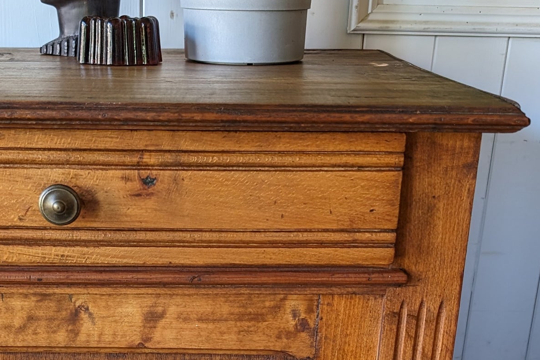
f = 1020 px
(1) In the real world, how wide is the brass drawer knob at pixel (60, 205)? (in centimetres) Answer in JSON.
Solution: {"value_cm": 3.4}
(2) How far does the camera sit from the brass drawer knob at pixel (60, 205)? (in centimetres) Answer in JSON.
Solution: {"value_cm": 79.9}
